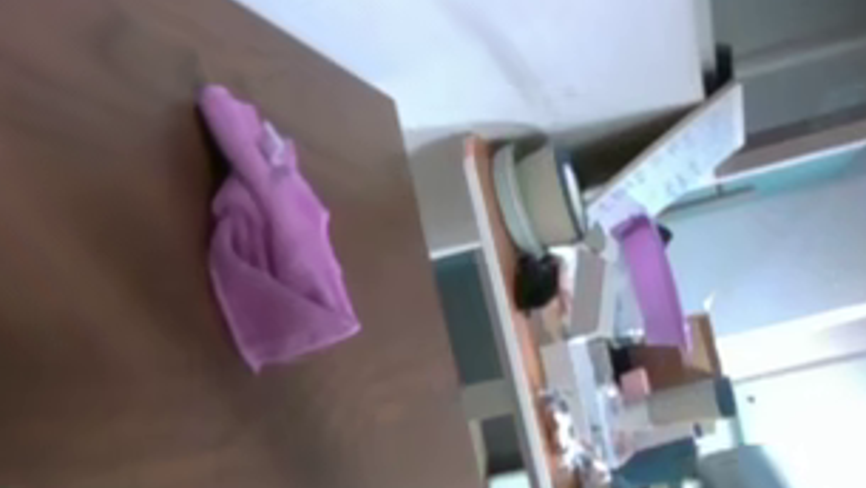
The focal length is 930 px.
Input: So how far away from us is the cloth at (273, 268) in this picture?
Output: From where the picture was taken, the cloth at (273, 268) is about 61.6cm away.
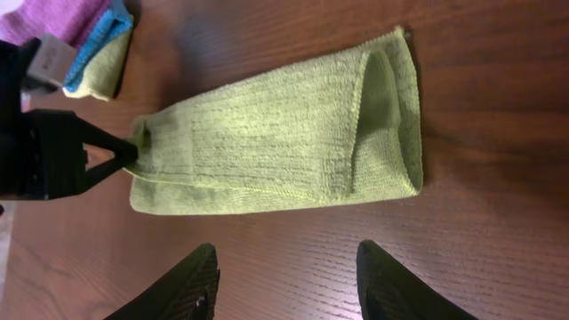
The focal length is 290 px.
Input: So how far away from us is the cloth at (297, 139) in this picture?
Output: From where the picture was taken, the cloth at (297, 139) is about 17.9cm away.
